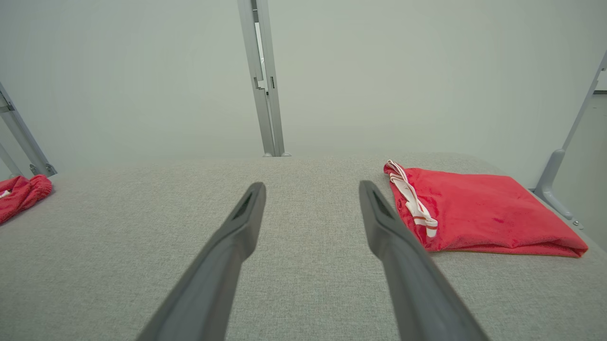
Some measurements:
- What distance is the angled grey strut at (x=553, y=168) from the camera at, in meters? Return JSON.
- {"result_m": 0.770}
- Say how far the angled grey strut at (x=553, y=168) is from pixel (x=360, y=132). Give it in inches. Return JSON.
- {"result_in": 27.2}
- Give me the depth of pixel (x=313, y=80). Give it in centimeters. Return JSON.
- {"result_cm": 71.6}
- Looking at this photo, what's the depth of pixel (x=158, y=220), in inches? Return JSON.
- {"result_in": 13.6}
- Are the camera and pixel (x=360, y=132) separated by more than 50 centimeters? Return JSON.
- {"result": true}
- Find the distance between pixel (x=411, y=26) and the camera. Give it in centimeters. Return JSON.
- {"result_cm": 62.3}
